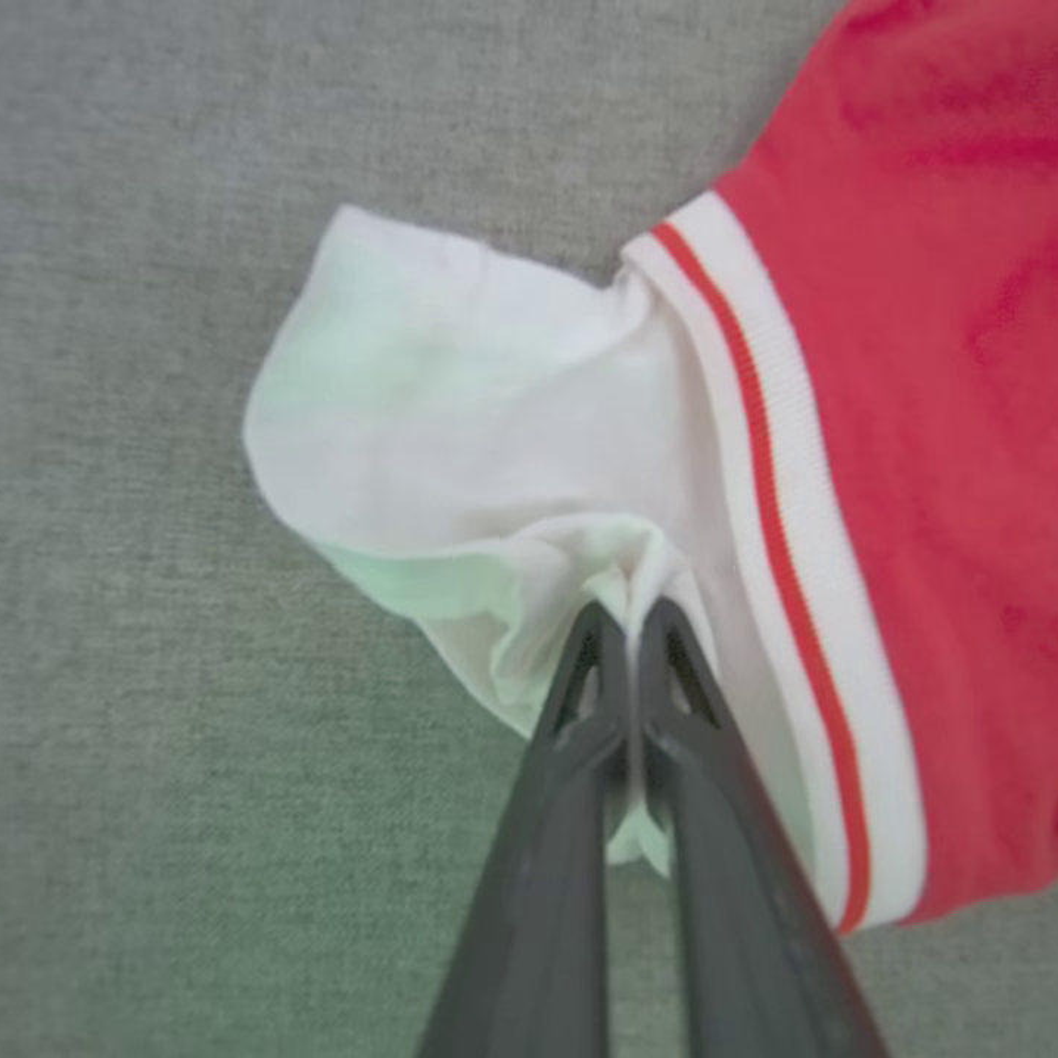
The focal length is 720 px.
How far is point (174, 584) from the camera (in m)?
0.101
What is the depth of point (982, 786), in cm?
11.3
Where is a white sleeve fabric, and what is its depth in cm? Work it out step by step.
Location: (481, 425)
Opposite edges: (492, 710), (670, 310)
Size in the image = sqrt((670 - 492)^2 + (710 - 310)^2) = 438 px
Physical size ≈ 6.6 cm
Distance = focal length * physical size / size in the image = 720 * 6.6 / 438 = 10.8 cm
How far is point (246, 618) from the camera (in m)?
0.102
